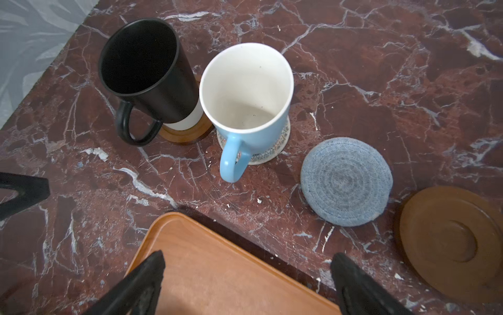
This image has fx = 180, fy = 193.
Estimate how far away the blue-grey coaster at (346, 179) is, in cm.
21.9
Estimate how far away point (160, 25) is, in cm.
19.1
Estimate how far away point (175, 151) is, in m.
0.272
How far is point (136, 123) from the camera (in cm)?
29.3
